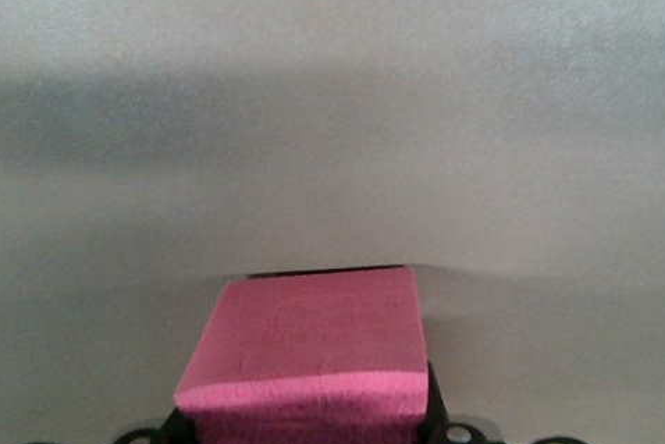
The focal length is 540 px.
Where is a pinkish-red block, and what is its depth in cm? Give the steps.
Location: (302, 390)
Opposite edges: (180, 408), (426, 390)
Size in the image = sqrt((426 - 180)^2 + (408 - 390)^2) = 247 px
Actual size ≈ 5.5 cm
Distance = focal length * actual size / size in the image = 540 * 5.5 / 247 = 12.0 cm
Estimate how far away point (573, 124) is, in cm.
16.1
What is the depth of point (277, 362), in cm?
12.4
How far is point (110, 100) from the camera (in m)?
0.171
